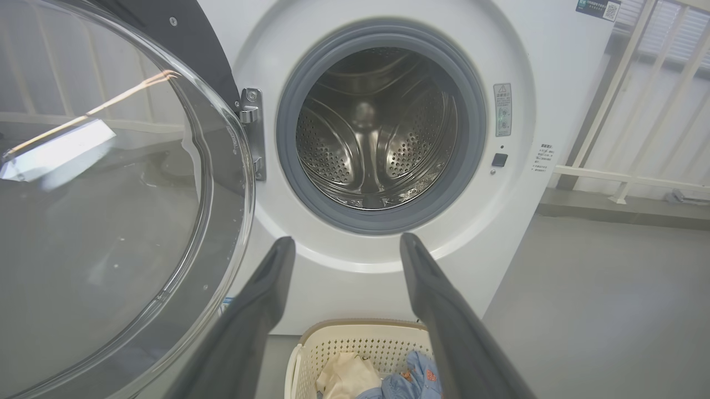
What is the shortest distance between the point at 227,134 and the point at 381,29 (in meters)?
0.241

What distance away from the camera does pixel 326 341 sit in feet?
1.650

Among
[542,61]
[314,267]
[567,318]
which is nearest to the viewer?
[542,61]

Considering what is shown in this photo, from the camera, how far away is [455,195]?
1.544 feet

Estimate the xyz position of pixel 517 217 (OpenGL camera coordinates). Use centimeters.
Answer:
(28.8, -4.0, -47.7)

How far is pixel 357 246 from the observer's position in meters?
0.511

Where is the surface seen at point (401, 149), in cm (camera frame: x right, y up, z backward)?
(8.4, 7.6, -46.7)

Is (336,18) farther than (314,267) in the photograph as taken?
No

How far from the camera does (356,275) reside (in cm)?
51.8

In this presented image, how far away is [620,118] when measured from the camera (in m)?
1.196

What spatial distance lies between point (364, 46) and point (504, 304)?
30.39 inches

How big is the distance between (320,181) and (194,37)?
263 millimetres

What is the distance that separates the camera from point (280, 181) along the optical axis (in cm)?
44.0

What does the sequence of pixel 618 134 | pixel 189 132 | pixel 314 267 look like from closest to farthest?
pixel 189 132
pixel 314 267
pixel 618 134

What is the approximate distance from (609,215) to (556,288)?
75.3 cm

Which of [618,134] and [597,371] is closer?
[597,371]

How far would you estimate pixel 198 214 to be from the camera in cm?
30.6

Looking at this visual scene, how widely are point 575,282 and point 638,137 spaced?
892mm

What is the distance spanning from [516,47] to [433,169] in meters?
0.204

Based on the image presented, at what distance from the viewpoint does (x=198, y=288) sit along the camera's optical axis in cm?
30.2

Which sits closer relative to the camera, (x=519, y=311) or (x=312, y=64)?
(x=312, y=64)

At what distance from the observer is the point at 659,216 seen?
1245 millimetres

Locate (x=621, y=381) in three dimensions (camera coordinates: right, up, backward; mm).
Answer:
(604, -419, -578)
